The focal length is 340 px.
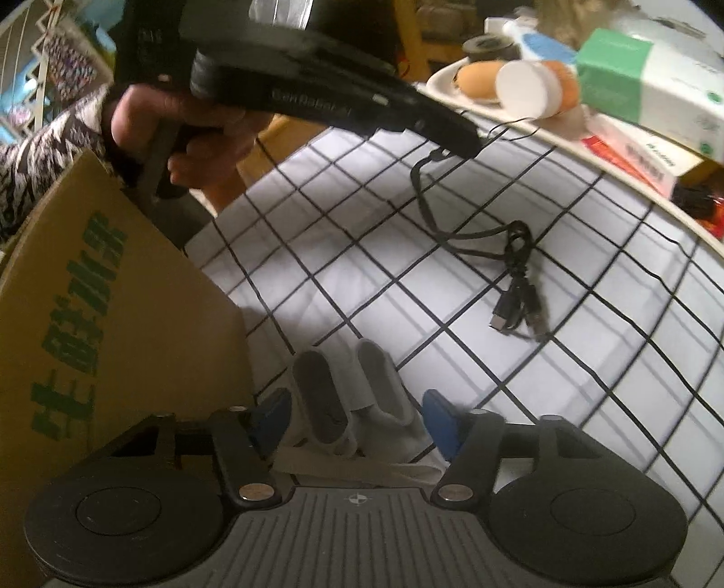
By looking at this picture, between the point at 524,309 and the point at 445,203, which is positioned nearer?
the point at 524,309

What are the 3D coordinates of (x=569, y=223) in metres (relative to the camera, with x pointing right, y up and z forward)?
(0.138, 0.060, 0.186)

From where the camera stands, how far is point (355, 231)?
0.245m

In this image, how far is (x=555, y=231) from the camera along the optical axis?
188 mm

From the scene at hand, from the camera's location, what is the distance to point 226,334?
0.209 meters

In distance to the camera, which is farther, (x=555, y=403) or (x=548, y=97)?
(x=548, y=97)

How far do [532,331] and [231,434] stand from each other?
15.7cm

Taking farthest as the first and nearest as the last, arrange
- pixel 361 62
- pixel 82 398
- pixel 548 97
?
pixel 548 97 > pixel 361 62 > pixel 82 398

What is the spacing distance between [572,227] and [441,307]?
0.106 m

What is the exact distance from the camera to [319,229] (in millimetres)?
257

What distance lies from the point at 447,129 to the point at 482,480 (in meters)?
0.156

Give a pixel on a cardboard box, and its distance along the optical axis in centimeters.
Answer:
(91,316), 10.5 centimeters

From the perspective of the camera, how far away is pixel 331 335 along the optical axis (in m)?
0.212

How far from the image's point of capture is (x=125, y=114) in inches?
5.27

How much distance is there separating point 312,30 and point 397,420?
0.523 metres

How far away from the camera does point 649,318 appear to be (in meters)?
0.141

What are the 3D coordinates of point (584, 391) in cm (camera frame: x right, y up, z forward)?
(11.5, -3.9, 14.2)

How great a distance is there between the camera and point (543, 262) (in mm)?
182
